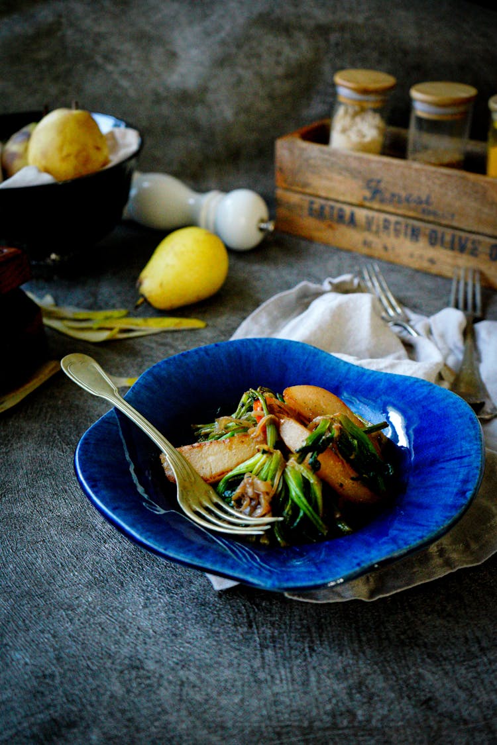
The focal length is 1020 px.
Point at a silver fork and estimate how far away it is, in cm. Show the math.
Location: (179, 465)
Edge pixels: (67, 355), (244, 534)
Size in the image = √((244 − 67)² + (534 − 355)²) = 252 px
Real size ≈ 14.7 cm
Distance from the camera = focal length × real size ÷ size in the image = 1020 × 14.7 ÷ 252 = 59.5 cm
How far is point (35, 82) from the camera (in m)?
1.268
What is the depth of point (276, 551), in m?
0.561
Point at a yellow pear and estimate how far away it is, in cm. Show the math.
Location: (184, 269)
Edge pixels: (145, 297), (222, 242)
Size in the image = √((222 − 145)² + (297 − 242)²) = 95 px
Real size ≈ 8.5 cm
Distance from the camera = focal length × real size ÷ size in the image = 1020 × 8.5 ÷ 95 = 91.3 cm
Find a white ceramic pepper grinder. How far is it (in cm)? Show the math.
Location: (199, 210)
Edge pixels: (130, 195), (274, 226)
Size in the image = √((274 − 130)² + (226 − 195)²) = 147 px
Real size ≈ 15.4 cm
Distance from the camera = focal length × real size ÷ size in the image = 1020 × 15.4 ÷ 147 = 106.9 cm
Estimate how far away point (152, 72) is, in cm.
129.8
